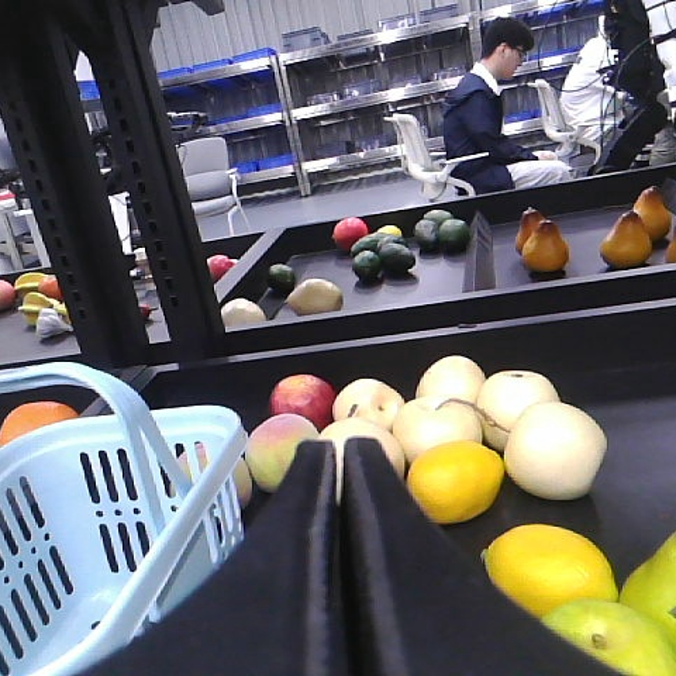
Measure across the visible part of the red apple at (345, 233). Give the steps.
Actual size ≈ 7.7 cm
Edge pixels: (336, 242), (361, 220)
Size in the image = √((361 − 336)² + (242 − 220)²) = 33 px
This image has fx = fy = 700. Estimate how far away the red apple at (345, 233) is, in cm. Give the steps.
Distance from the camera = focal length × actual size / size in the image = 700 × 7.7 / 33 = 163.3 cm
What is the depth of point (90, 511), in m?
0.570
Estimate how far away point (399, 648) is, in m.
0.062
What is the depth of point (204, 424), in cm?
52.8
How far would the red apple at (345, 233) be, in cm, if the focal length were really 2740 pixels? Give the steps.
Distance from the camera = focal length × actual size / size in the image = 2740 × 7.7 / 33 = 639.3 cm
